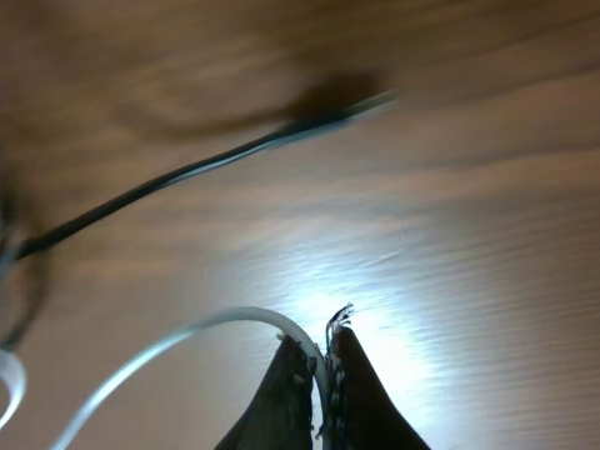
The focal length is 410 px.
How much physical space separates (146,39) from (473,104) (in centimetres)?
13.3

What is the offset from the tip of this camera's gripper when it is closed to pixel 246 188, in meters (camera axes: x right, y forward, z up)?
(-0.027, 0.085, 0.051)

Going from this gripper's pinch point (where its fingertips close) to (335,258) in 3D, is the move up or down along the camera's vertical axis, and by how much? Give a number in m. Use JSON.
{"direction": "up", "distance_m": 0.019}

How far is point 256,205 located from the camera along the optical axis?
0.182 m

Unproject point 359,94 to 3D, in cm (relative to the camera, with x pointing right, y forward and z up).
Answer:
(2.4, 16.0, 5.2)

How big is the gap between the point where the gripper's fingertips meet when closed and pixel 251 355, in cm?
12.3

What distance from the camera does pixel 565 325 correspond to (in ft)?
0.583

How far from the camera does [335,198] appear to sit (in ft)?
0.575

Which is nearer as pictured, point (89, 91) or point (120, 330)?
point (89, 91)

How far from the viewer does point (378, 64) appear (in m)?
0.155

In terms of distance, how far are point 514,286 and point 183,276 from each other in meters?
0.154

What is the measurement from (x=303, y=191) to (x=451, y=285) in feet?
0.259

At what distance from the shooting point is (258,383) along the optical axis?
21.6 cm

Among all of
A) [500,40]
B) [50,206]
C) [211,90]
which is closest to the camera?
[500,40]

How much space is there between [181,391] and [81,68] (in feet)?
0.556

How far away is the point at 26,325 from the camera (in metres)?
0.228

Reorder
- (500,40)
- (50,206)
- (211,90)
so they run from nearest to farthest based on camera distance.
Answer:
1. (500,40)
2. (211,90)
3. (50,206)

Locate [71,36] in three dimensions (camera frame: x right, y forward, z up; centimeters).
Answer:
(-9.5, 17.1, 7.8)

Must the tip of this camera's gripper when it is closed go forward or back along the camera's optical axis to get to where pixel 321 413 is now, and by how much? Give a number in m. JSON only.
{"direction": "back", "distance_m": 0.030}

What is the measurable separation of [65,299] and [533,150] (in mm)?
234

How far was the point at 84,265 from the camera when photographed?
0.208 metres

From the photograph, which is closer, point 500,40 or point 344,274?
point 500,40

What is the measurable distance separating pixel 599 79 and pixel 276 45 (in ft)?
0.399

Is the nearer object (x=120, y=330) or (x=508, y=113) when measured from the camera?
(x=508, y=113)

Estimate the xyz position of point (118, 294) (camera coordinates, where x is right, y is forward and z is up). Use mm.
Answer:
(-93, 211, -36)

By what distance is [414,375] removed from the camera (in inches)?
7.84

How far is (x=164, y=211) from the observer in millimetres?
191
